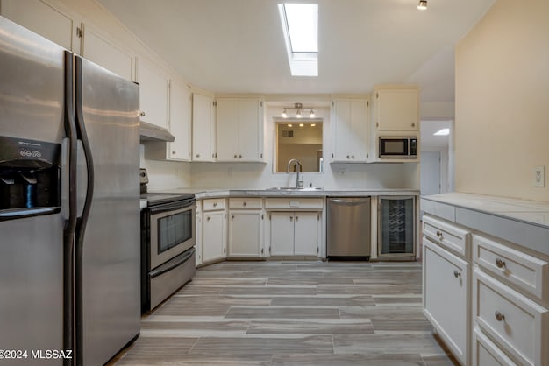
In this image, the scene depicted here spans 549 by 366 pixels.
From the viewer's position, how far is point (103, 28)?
6.79 feet

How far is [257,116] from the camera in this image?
3955mm

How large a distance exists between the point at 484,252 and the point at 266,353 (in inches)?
53.0

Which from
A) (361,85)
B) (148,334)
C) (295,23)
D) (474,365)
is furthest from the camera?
(361,85)

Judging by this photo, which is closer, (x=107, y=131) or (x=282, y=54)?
(x=107, y=131)

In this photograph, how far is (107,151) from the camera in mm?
1540

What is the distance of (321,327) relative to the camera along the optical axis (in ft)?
6.62

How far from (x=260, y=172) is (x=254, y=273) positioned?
1.62 meters

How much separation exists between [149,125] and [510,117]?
2701 millimetres

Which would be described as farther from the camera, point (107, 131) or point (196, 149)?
point (196, 149)

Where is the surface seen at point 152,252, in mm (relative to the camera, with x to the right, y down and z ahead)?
(-956, 545, 2169)

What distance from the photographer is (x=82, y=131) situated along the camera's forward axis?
134 cm

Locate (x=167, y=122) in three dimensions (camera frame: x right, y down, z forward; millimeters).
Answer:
(-1221, -692, 3159)

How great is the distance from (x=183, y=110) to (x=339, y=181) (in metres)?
2.42

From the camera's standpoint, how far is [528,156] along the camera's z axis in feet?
5.48

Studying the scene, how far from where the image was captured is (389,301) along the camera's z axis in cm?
243

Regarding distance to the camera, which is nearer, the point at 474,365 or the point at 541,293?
the point at 541,293

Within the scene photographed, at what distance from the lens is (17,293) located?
1.06 metres

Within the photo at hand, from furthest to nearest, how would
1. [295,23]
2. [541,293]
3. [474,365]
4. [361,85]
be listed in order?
[361,85]
[295,23]
[474,365]
[541,293]

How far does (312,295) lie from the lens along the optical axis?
8.43 feet

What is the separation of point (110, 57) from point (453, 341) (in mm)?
3014

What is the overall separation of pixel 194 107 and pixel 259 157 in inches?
43.2

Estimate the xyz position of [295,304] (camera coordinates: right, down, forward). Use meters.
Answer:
(0.19, 1.05, 2.39)
